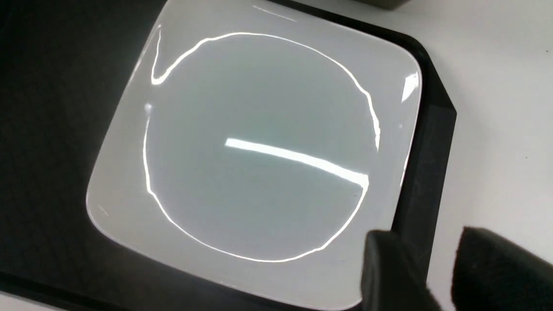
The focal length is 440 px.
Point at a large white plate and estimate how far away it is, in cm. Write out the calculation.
Position in the image: (246, 180)
Endpoints: (120, 101), (398, 194)
Size in pixels = √((398 - 120)² + (194 - 101)²) = 293 px
Physical size ≈ 24.1 cm
Distance = focal length × physical size / size in pixels = 440 × 24.1 / 293 = 36.2 cm
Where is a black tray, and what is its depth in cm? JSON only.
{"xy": [52, 22], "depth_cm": 38.5}
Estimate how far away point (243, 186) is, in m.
0.36
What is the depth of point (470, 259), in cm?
10.2
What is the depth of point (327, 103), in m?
0.38
